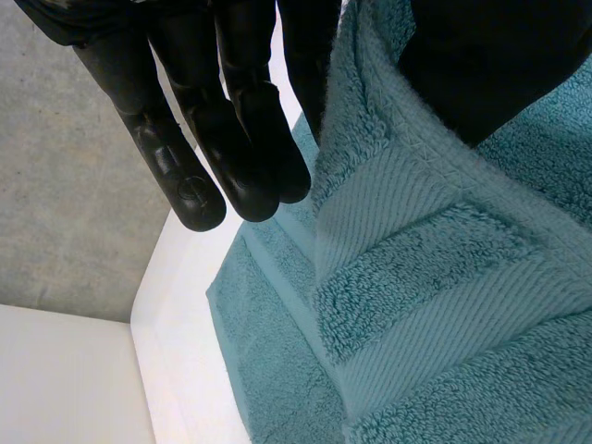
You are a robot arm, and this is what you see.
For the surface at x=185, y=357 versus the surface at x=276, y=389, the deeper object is the surface at x=185, y=357.
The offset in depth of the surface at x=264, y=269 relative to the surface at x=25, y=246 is -234 mm.
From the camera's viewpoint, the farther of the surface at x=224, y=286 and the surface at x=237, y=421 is the surface at x=224, y=286.
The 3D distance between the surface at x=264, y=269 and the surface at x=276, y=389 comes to 99 mm.
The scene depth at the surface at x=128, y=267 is 631 mm.
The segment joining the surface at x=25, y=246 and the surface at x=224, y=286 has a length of 387 mm.
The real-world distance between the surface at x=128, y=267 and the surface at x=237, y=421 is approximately 434 mm.
